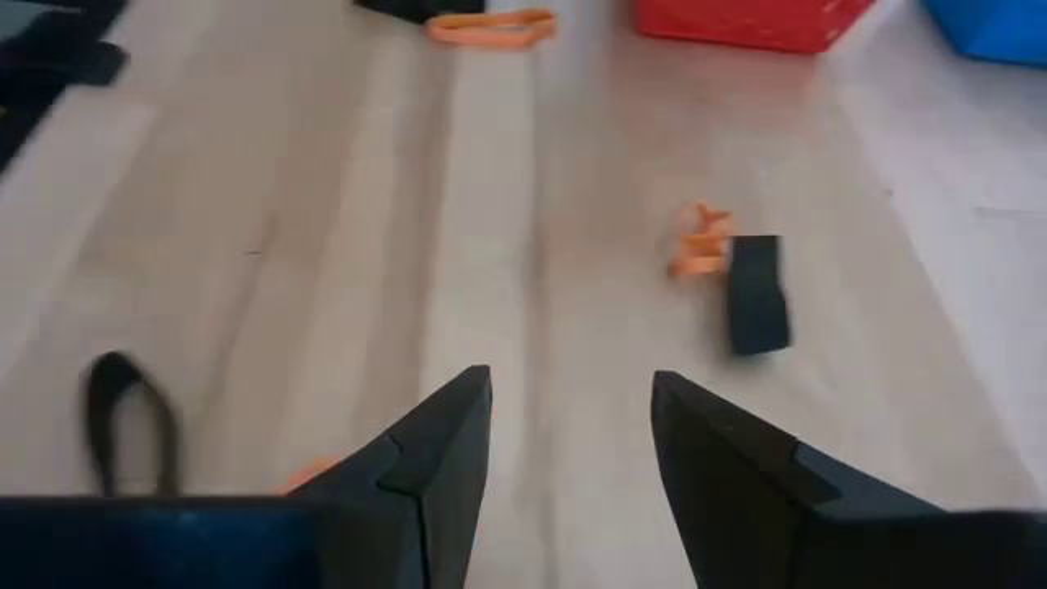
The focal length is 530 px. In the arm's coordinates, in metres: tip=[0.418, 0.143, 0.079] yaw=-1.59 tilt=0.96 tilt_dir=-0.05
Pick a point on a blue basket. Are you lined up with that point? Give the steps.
Blue basket: pixel (993, 30)
Spot straight below the gripper: (544, 492)
Offset right in the picture: about 0.302 m
Offset up in the picture: about 0.298 m
Picture right, in the arm's axes = (cos(yaw), sin(yaw)) = (cos(-1.59), sin(-1.59)) = (-0.019, -1.000)
Picture up, in the arm's axes = (-sin(yaw), cos(yaw)) = (1.000, -0.019)
Move = offset right * picture right + offset up * picture up = 0.302 * (-0.019, -1.000) + 0.298 * (1.000, -0.019) = (0.292, -0.308) m
New position = tip + move = (0.418, 0.143) + (0.292, -0.308) = (0.710, -0.165) m
Length of the move = sqrt(0.292^2 + (-0.308)^2) = 0.424 m
Lined up (within 0.02 m)? 0.424 >= 0.02, so no
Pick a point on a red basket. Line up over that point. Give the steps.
Red basket: pixel (782, 25)
Spot straight below the gripper: (544, 492)
Offset right in the picture: about 0.151 m
Offset up in the picture: about 0.278 m
Picture right, in the arm's axes = (cos(yaw), sin(yaw)) = (cos(-1.59), sin(-1.59)) = (-0.019, -1.000)
Picture up, in the arm's axes = (-sin(yaw), cos(yaw)) = (1.000, -0.019)
Move = offset right * picture right + offset up * picture up = 0.151 * (-0.019, -1.000) + 0.278 * (1.000, -0.019) = (0.275, -0.156) m
New position = tip + move = (0.418, 0.143) + (0.275, -0.156) = (0.693, -0.013) m
Length of the move = sqrt(0.275^2 + (-0.156)^2) = 0.316 m
Lined up before moving (within 0.02 m)? 0.316 >= 0.02, so no
